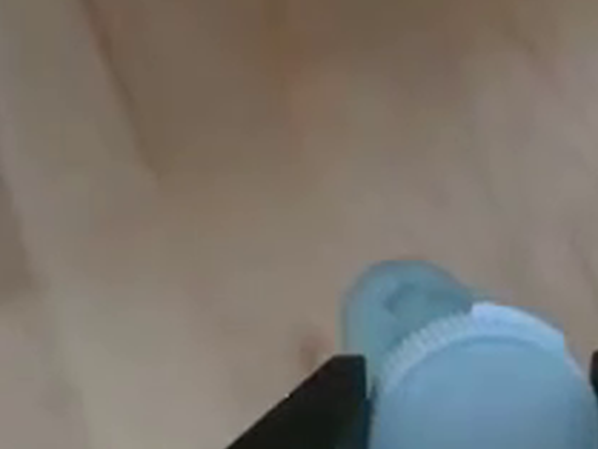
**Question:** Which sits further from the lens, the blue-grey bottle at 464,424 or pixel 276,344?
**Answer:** pixel 276,344

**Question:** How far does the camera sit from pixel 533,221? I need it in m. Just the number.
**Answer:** 0.246

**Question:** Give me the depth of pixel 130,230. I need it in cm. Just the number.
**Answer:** 28.3

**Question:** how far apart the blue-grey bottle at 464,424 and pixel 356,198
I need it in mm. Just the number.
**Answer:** 170

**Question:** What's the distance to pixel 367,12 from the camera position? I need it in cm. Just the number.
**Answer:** 26.7

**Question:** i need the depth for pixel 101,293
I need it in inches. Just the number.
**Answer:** 11.1

